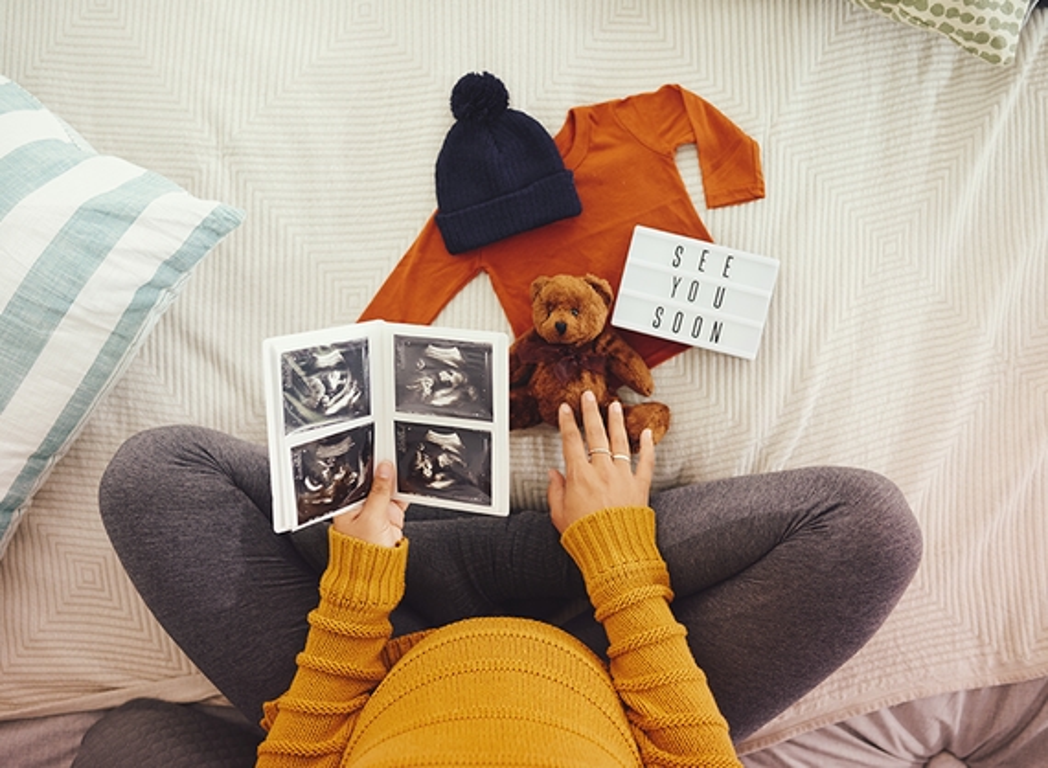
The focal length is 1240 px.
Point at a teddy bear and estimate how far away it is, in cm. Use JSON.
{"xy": [578, 359], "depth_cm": 137.1}
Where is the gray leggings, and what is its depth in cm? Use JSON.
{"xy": [714, 548], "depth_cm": 128.1}
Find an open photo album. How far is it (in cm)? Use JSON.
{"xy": [387, 417], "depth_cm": 129.3}
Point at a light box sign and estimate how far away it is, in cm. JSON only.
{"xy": [695, 293], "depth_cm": 139.8}
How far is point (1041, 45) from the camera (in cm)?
140.0
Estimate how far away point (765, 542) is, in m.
1.269
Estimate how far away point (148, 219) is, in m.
1.294
